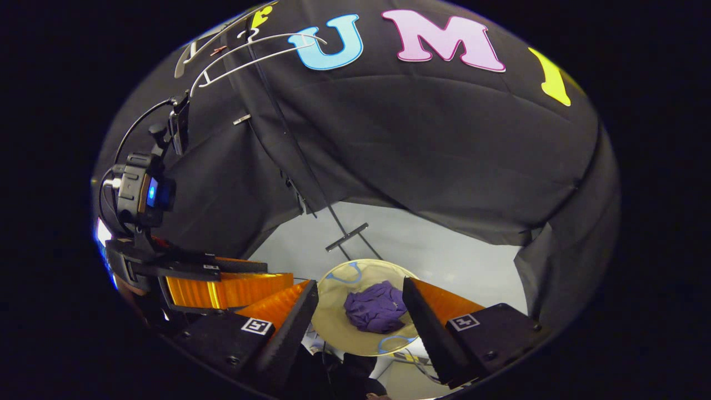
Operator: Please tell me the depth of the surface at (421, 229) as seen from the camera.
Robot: 91.5 centimetres
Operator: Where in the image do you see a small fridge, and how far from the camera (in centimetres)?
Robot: not in view
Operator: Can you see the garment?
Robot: yes
